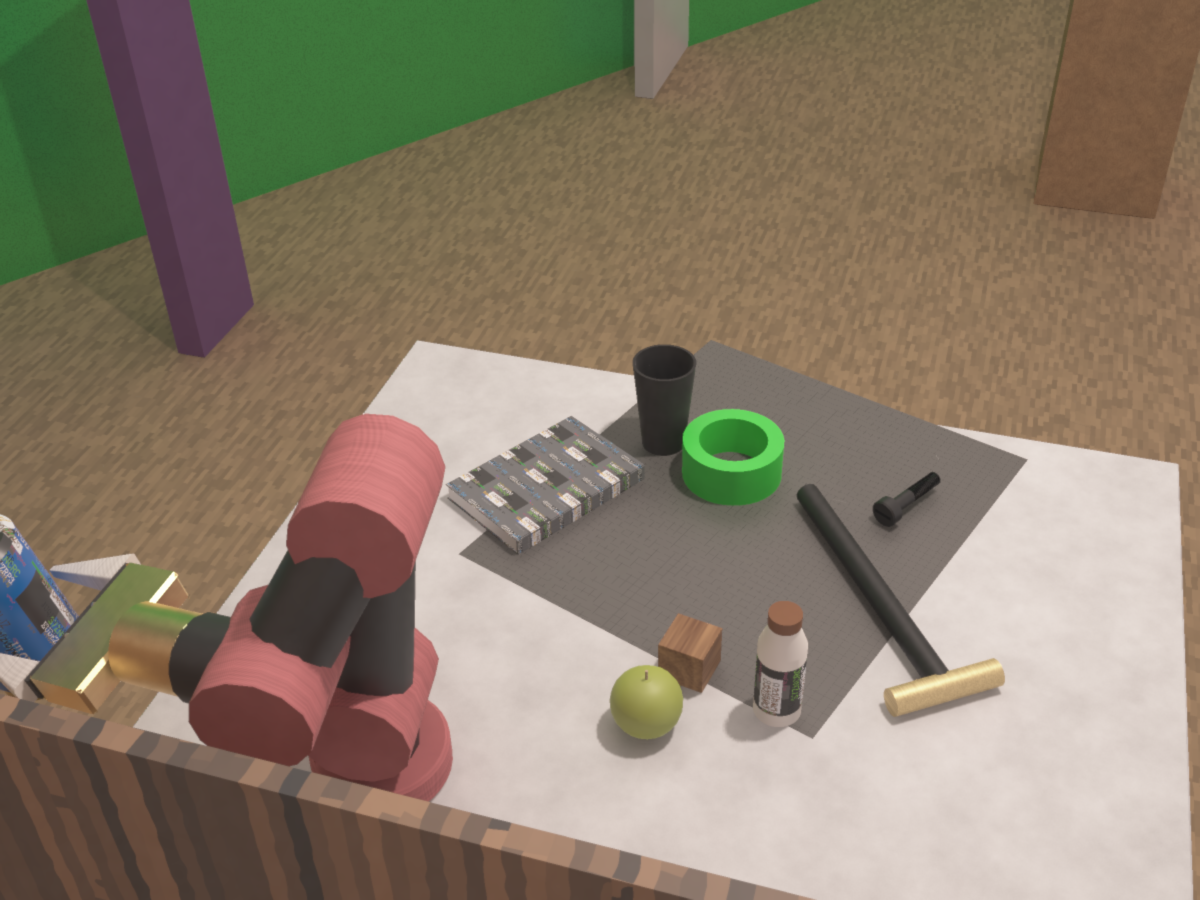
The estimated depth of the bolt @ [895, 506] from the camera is 4.7 feet.
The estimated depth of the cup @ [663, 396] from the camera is 4.8 feet.
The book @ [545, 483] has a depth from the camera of 4.8 feet.
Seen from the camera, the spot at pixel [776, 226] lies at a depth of 12.0 feet.
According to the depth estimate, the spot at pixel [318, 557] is 3.2 feet from the camera.
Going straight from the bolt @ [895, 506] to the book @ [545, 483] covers 1.2 feet.
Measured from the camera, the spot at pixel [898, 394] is 10.0 feet away.
